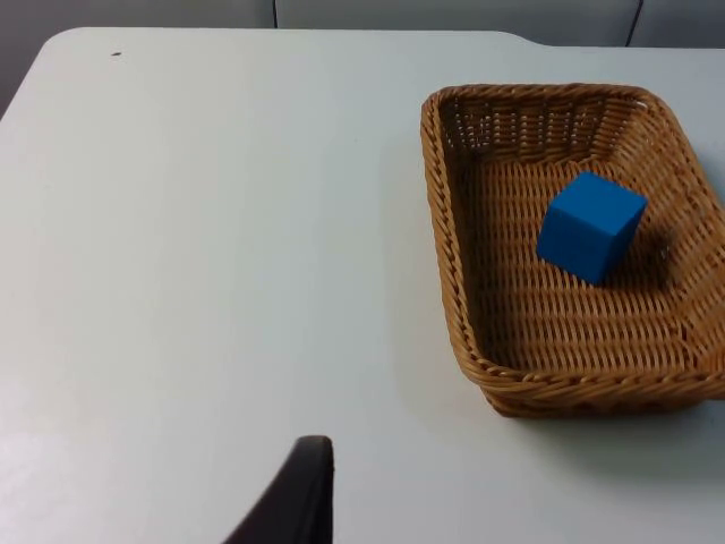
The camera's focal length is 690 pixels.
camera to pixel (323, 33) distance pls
0.762m
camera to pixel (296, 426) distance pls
0.446m
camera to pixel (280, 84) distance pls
0.699m
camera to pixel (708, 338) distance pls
0.463m
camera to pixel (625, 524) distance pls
0.408m
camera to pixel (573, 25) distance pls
0.803m
